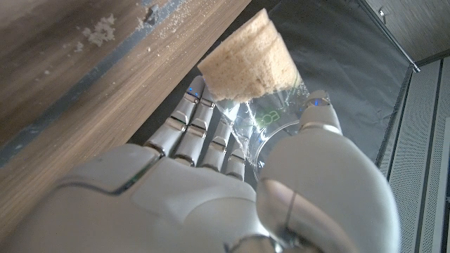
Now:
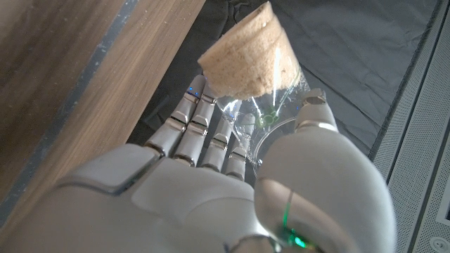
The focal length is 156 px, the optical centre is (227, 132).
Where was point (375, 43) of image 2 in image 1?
[352, 117]
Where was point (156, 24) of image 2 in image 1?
[131, 89]
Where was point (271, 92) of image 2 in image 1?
moved
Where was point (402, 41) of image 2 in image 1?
[375, 118]
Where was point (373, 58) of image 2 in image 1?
[351, 130]
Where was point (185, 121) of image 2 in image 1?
on the gripper
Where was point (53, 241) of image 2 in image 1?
on the gripper
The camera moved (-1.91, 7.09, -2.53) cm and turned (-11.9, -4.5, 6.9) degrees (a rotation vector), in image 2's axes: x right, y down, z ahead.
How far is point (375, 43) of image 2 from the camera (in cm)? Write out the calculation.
In image 1: (352, 117)
Lens distortion: small, but non-square pixels can throw off triangulation
Depth by eye ≈ 63.2 cm
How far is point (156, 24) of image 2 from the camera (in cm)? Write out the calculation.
In image 1: (131, 89)
Lens distortion: small, but non-square pixels can throw off triangulation
Depth by eye ≈ 25.3 cm
